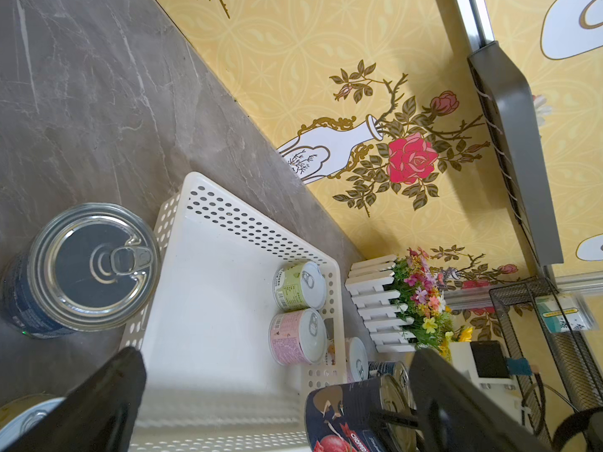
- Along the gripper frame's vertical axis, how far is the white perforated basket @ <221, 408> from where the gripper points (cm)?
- down 28.6 centimetres
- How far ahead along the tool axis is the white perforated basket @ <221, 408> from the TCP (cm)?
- 14.4 centimetres
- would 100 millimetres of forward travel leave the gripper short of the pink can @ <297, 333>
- yes
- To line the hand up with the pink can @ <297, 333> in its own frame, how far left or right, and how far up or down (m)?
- right 0.038 metres; down 0.273 metres
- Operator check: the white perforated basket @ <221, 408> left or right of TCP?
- left
